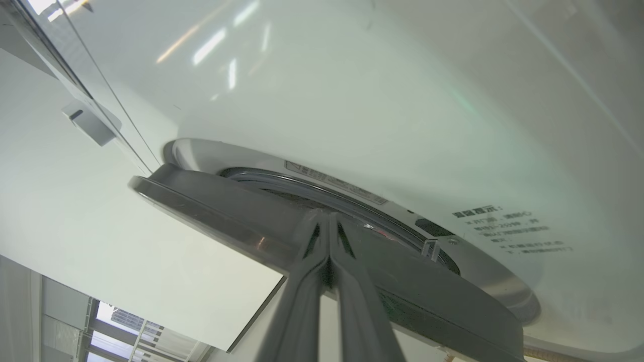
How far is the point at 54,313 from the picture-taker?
2486 millimetres
